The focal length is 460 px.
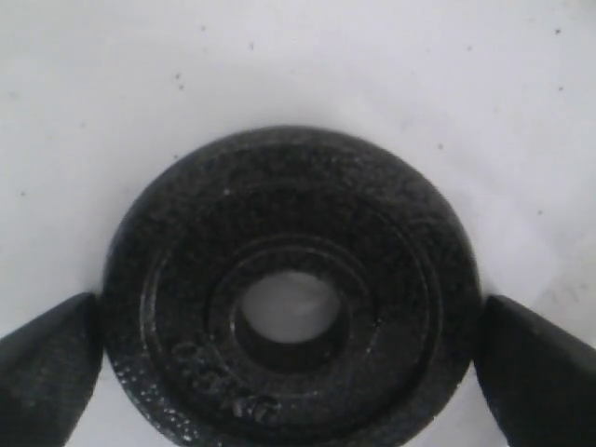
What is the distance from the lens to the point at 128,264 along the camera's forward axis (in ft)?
0.344

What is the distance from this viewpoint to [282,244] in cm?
10.4

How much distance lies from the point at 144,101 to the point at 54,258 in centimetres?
4.7

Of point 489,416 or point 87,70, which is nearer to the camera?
point 87,70

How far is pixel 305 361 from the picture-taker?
0.116 metres

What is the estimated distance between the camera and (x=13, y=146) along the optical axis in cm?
11.0

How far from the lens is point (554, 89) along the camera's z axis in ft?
0.351

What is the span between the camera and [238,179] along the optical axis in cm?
10.0

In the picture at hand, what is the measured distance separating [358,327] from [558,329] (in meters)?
0.043

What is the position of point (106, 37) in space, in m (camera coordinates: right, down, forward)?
(-0.043, -0.037, 0.104)

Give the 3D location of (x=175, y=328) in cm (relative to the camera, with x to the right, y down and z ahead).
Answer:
(-2.9, 3.0, 10.9)

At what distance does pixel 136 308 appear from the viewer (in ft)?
0.352

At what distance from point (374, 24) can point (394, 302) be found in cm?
6.3

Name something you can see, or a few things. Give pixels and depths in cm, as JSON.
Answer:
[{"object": "black plate", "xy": [290, 214], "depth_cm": 10.2}]

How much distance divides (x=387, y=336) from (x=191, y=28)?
0.085 m

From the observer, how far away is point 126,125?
109 millimetres
